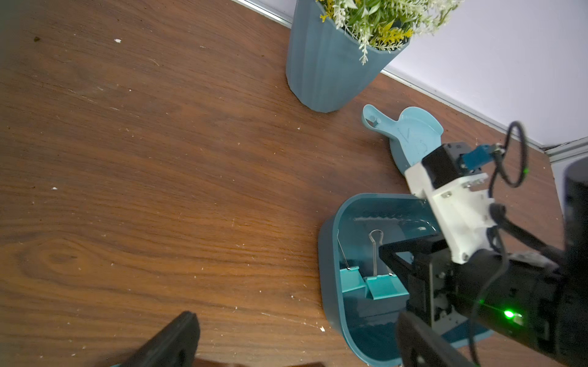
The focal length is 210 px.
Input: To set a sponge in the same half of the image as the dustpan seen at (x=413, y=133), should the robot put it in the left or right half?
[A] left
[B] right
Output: [B]
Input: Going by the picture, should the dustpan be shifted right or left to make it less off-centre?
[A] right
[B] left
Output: [B]
